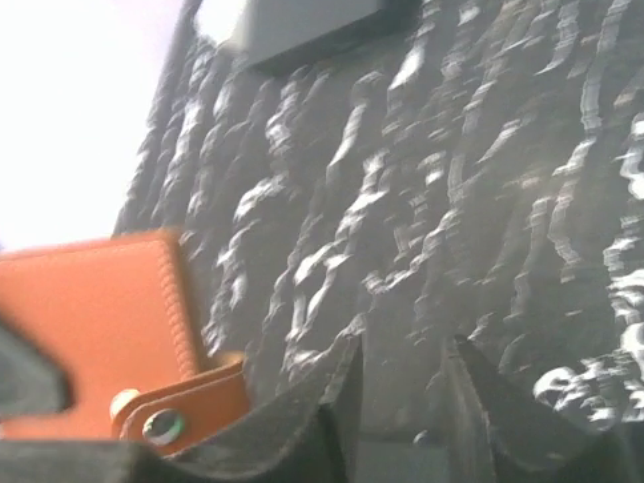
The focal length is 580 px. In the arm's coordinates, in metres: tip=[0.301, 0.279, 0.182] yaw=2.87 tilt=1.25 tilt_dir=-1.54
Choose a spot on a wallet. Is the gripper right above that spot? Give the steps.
Wallet: at (92, 297)
Spot straight below the gripper: (628, 372)
Offset right in the image ~ -0.078 m
Offset up in the image ~ 0.016 m
Image right, in the arm's axes = (cos(yaw), sin(yaw)) = (cos(2.87), sin(2.87)) = (-0.963, 0.268)
Image up, in the arm's axes = (-sin(yaw), cos(yaw)) = (-0.268, -0.963)
Move = offset right * image right + offset up * image up = -0.078 * (-0.963, 0.268) + 0.016 * (-0.268, -0.963) = (0.071, -0.036) m
New position = tip + move = (0.301, 0.279) + (0.071, -0.036) = (0.372, 0.243) m
Distance to move = sqrt(0.071**2 + (-0.036)**2) = 0.080 m
Lined up (within 0.02 m)? 0.080 >= 0.02, so no
